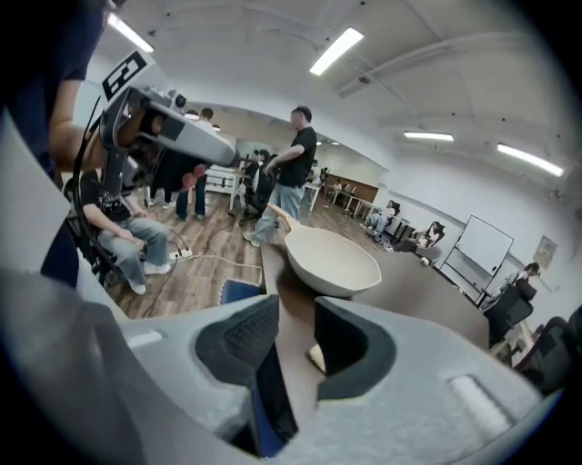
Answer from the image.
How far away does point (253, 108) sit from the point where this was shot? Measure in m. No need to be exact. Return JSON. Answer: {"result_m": 2.54}
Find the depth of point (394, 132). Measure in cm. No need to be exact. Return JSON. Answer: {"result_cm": 342}
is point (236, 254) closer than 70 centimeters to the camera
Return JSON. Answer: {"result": false}
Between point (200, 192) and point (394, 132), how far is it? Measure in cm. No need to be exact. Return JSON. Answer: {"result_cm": 568}
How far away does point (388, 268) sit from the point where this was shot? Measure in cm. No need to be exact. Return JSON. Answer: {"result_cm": 61}
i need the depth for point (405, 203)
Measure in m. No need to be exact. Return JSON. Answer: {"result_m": 3.94}
